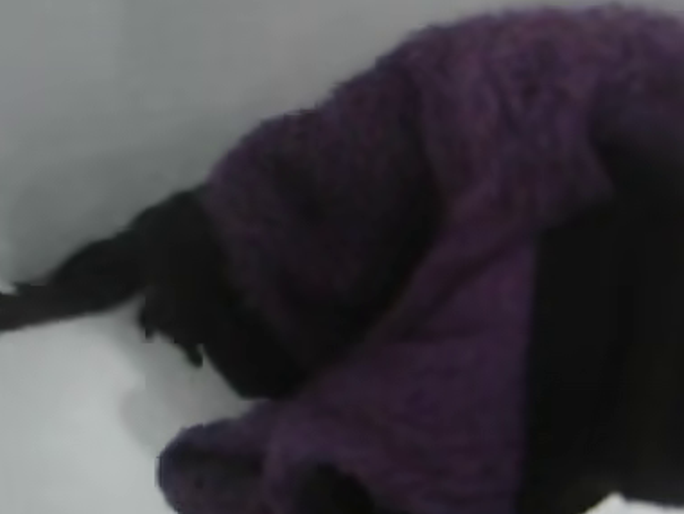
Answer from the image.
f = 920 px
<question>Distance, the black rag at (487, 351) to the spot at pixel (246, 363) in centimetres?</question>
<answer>4.6</answer>
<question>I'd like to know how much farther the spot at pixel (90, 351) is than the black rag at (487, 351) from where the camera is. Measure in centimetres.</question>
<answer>5.7</answer>
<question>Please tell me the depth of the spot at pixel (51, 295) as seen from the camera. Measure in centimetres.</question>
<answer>15.2</answer>
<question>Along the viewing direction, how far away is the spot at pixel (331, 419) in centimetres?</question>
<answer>10.1</answer>
